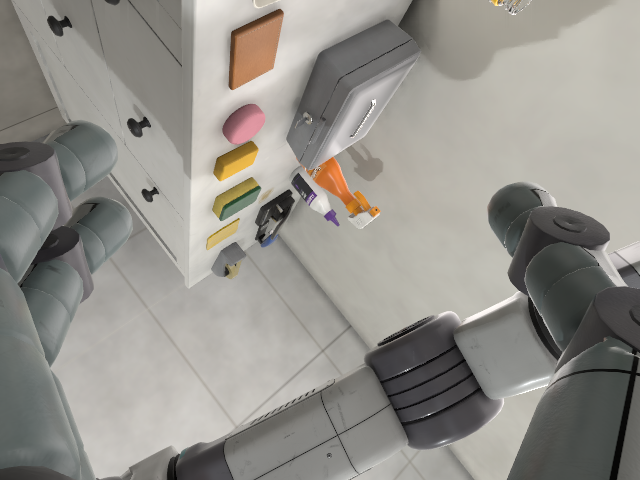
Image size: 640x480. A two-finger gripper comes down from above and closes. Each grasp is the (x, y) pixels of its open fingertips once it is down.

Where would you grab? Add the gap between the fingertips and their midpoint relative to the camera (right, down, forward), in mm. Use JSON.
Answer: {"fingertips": [[221, 66], [282, 35]], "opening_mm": 90, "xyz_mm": [-78, -223, 510]}

